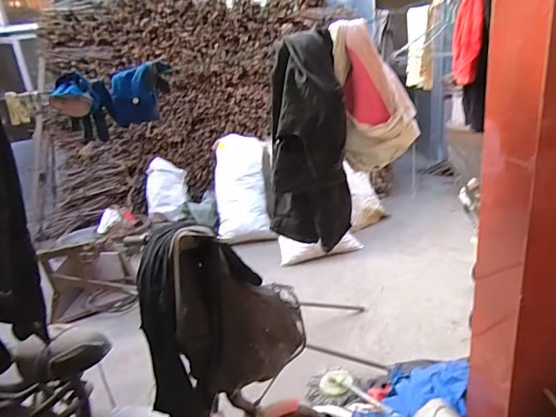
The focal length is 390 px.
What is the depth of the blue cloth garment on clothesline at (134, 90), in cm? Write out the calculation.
Endpoints: (108, 91), (168, 91)
Actual span ≈ 14.7 cm
Apparent span = 168 - 108 = 60 px
Depth = focal length · actual span / apparent span = 390 · 14.7 / 60 = 95.5 cm
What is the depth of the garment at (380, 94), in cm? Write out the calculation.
Endpoints: (360, 18), (379, 169)
Actual span ≈ 36.5 cm
Apparent span = √((379 - 360)² + (169 - 18)²) = 152 px
Depth = focal length · actual span / apparent span = 390 · 36.5 / 152 = 93.7 cm
